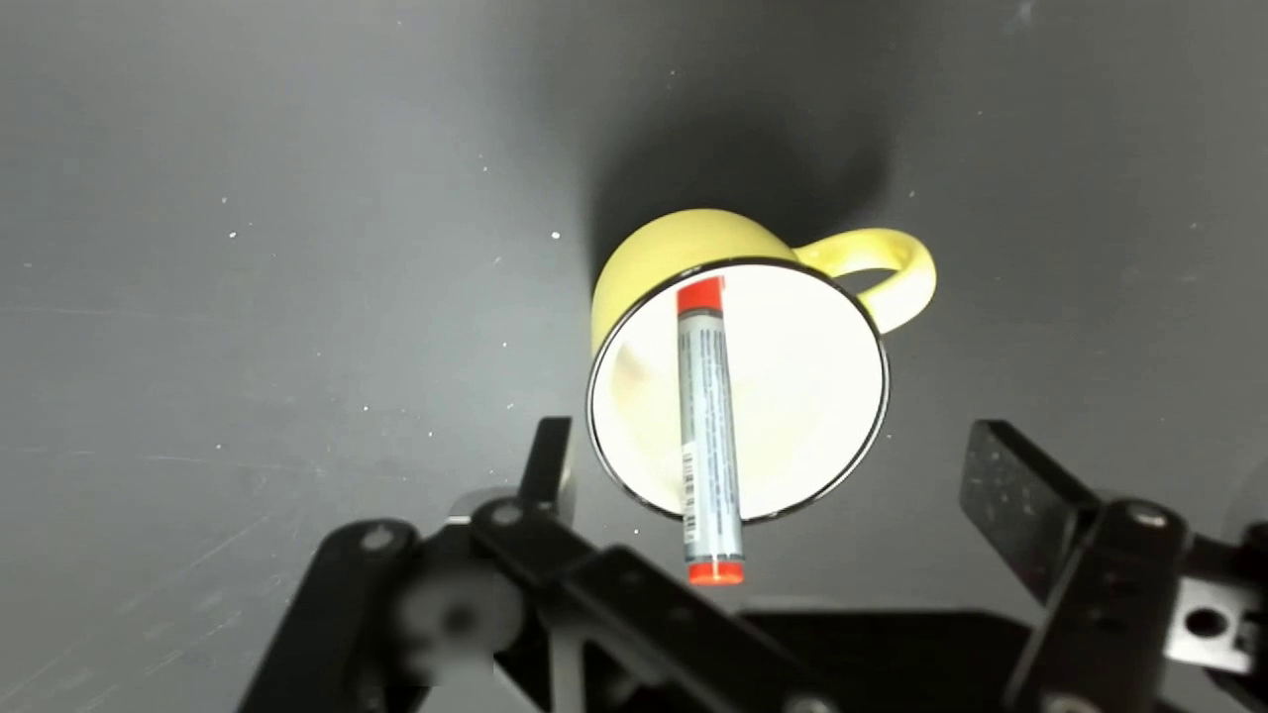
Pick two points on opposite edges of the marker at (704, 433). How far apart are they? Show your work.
Physical size ≈ 1.8 cm
Edges: (680, 435), (733, 431)
Size in the image = √((733 − 680)² + (435 − 431)²) = 53 px
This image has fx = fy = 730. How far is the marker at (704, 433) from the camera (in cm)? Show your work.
Distance = focal length × physical size / size in the image = 730 × 1.8 / 53 = 24.8 cm
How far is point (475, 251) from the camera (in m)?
0.289
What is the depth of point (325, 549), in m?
0.105
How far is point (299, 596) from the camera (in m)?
0.095
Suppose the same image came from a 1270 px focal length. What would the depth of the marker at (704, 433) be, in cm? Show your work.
Distance = focal length × physical size / size in the image = 1270 × 1.8 / 53 = 43.1 cm
